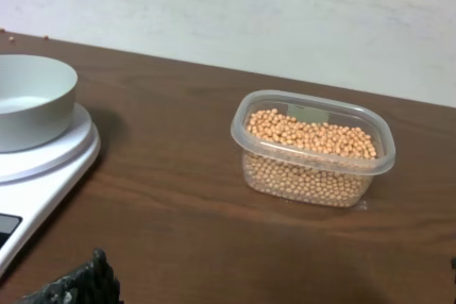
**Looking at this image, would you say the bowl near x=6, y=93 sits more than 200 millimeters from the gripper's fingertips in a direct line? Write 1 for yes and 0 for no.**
1

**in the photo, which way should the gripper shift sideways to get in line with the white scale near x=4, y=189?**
Left.

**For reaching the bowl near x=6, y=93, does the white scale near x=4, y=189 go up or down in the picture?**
Up.

